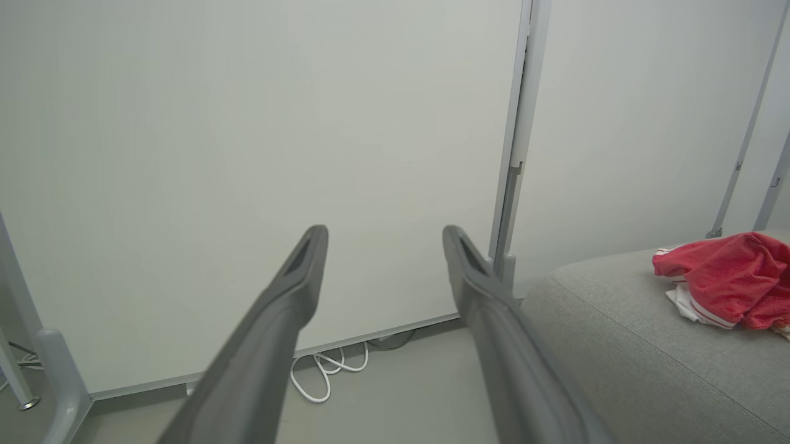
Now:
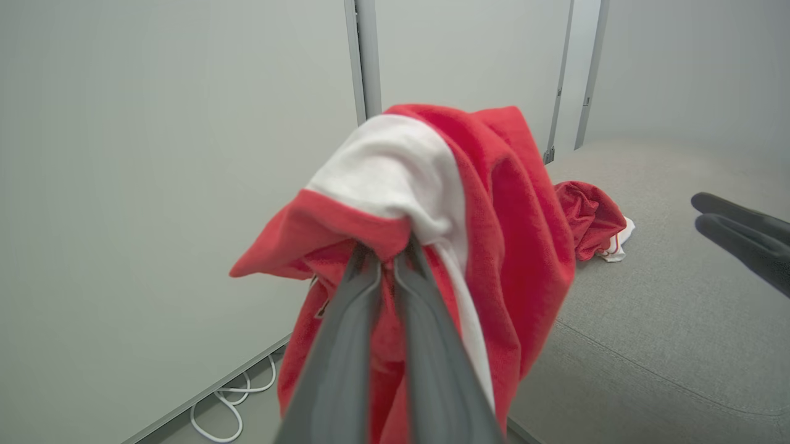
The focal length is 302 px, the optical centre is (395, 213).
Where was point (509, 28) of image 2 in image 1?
[685, 85]
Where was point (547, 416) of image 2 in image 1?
out of view
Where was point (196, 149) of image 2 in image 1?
[371, 142]
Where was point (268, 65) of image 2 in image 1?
[443, 86]
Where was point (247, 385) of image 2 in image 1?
[341, 360]
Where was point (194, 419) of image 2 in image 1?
[292, 372]
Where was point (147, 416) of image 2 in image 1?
hidden
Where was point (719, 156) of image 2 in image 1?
out of view
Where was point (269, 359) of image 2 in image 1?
[364, 345]
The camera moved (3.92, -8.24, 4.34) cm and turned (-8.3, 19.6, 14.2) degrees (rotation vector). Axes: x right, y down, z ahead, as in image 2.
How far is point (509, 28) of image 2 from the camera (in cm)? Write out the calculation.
In image 1: (685, 85)
Lens distortion: too large to triangulate
Estimated depth ≈ 98.1 cm
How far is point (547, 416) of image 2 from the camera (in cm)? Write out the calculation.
In image 1: out of view, so can't triangulate
Estimated depth ≈ 42.5 cm
